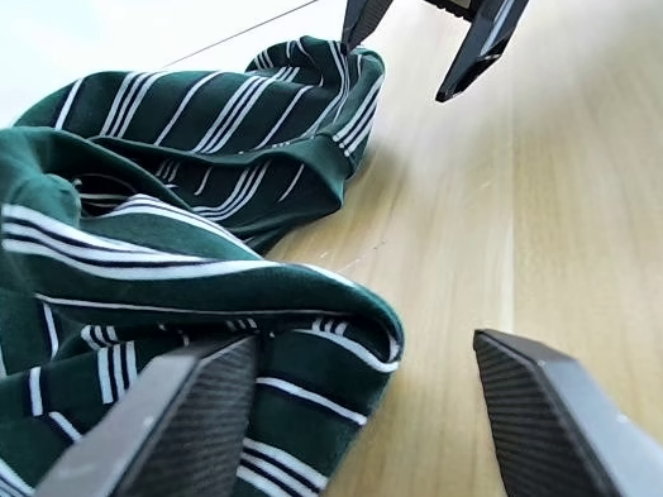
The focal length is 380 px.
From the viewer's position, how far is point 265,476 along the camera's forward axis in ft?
0.299

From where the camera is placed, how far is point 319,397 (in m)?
0.097

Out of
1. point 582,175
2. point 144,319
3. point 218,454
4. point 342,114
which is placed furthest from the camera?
point 342,114

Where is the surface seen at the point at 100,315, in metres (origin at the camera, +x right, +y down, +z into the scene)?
(-0.058, 0.017, 0.101)

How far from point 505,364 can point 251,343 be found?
6.1 centimetres

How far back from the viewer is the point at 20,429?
11.2 cm

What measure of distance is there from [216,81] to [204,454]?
0.719 ft

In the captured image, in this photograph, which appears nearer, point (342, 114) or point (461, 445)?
point (461, 445)

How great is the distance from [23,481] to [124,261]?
72 millimetres

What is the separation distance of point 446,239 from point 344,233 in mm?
54

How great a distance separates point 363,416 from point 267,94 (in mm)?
202

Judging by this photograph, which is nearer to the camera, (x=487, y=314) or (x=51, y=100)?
(x=487, y=314)

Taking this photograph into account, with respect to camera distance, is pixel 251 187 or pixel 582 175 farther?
pixel 251 187

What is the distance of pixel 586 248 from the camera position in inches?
4.65

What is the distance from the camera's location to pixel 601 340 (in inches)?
3.68

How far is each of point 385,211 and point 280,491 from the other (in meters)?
0.132

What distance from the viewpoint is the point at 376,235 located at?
7.03 inches

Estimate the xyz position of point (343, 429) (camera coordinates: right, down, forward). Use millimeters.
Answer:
(3, 47, 95)

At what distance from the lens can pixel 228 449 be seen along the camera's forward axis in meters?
0.079

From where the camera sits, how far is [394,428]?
0.101 metres

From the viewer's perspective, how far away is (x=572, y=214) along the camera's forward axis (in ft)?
0.433

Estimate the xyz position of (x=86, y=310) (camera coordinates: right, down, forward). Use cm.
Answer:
(-6.1, 1.6, 10.0)

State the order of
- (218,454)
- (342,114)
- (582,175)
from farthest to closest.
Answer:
(342,114) > (582,175) > (218,454)
